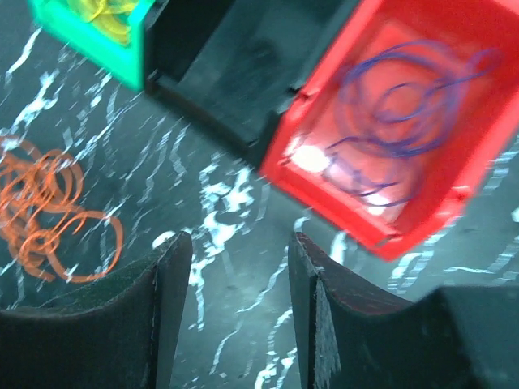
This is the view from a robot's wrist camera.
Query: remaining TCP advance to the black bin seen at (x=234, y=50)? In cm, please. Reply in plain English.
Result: The approach-axis offset between the TCP and the black bin seen at (x=234, y=50) is 21.5 centimetres.
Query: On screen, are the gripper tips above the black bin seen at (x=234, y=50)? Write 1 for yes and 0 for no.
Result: 0.
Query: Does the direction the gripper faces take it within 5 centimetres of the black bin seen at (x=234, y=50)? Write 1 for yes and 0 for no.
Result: 1
